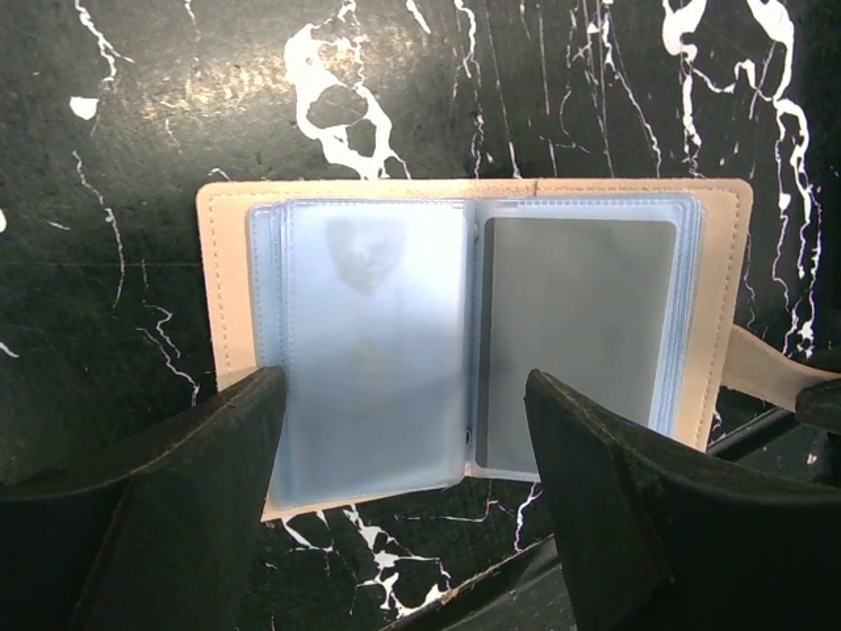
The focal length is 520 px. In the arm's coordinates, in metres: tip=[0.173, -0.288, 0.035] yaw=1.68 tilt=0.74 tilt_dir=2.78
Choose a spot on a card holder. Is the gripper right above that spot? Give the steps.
Card holder: pixel (408, 314)
Going straight down, the gripper lands at: (393, 373)
Gap right in the image ≈ 0.004 m
Gap up in the image ≈ 0.019 m
Image right, in the arm's axes = (cos(yaw), sin(yaw)) = (cos(1.68), sin(1.68)) = (-0.109, 0.994)
Image up, in the arm's axes = (-sin(yaw), cos(yaw)) = (-0.994, -0.109)
Move = gap right * image right + gap up * image up = 0.004 * (-0.109, 0.994) + 0.019 * (-0.994, -0.109) = (-0.019, 0.002) m
Goal = tip + move = (0.173, -0.288) + (-0.019, 0.002) = (0.154, -0.286) m
Distance to move = sqrt((-0.019)^2 + 0.002^2) = 0.019 m
Lined up (within 0.02 m)? 0.019 < 0.02, so yes
